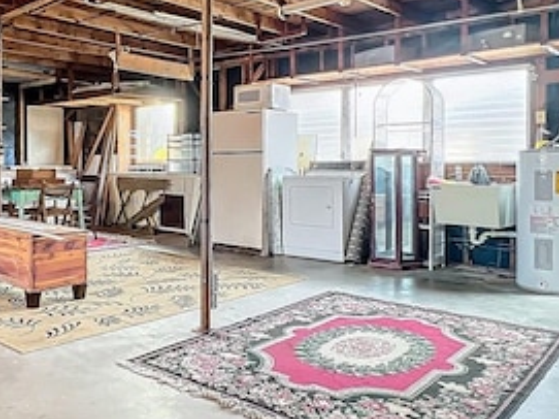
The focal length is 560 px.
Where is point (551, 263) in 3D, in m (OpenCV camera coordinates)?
(2.41, 0.46, 6.07)

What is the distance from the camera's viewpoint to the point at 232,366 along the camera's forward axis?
339 centimetres

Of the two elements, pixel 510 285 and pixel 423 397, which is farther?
pixel 510 285

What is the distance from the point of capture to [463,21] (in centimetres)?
654

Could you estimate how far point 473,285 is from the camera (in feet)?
20.2

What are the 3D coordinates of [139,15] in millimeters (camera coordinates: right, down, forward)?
(-1509, -2082, 5736)

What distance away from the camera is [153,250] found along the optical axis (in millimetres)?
7380

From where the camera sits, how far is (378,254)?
708 cm

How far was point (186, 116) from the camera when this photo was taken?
9.28 meters

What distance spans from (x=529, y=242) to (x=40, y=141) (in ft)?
27.5

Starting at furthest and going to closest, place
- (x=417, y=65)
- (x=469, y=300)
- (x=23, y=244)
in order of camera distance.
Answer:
(x=417, y=65) > (x=469, y=300) > (x=23, y=244)

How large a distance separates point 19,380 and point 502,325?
344 cm

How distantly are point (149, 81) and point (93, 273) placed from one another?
467cm

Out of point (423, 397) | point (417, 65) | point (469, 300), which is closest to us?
point (423, 397)

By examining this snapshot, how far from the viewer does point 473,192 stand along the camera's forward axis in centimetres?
647

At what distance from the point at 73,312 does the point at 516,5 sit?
5.48m

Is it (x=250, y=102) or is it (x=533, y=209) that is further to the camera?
(x=250, y=102)

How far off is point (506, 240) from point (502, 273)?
0.39 meters

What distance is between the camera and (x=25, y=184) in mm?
7909

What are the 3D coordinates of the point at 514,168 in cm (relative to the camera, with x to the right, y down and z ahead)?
(245, -49, 698)

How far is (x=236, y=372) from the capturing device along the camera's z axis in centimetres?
330

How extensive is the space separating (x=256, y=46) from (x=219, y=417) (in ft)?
20.7

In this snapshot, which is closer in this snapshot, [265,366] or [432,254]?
[265,366]
